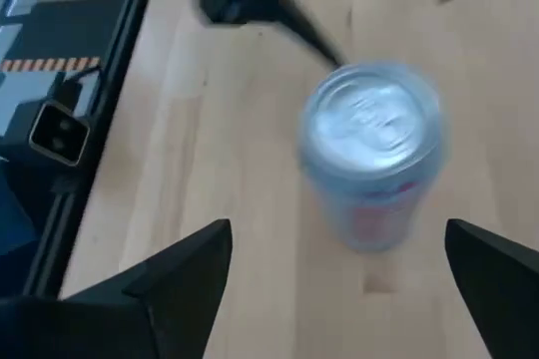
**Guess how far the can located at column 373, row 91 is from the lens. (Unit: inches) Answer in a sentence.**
The estimated depth of the can from the camera is 5.8 in.

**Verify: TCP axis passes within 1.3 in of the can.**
No

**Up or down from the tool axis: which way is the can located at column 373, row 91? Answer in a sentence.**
To aim directly at the can located at column 373, row 91, the end effector must shift, in its own frame, up.

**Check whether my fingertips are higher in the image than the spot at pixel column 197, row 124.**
No.

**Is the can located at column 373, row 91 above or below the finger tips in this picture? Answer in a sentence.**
In the picture, the can located at column 373, row 91 is above the finger tips.

